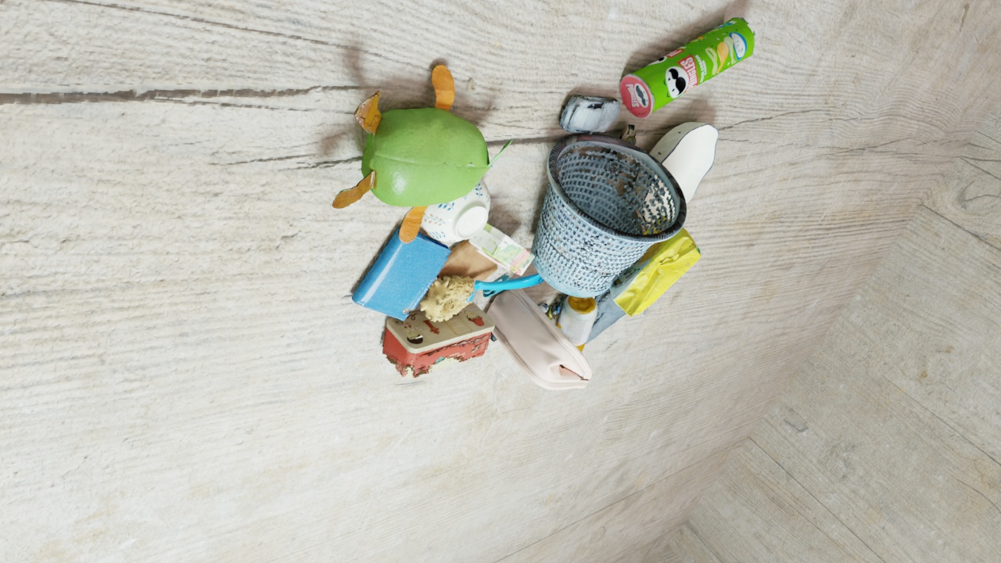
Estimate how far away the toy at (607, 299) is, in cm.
141.0
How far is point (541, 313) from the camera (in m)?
1.339
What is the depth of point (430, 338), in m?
1.118
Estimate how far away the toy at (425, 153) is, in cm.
89.2
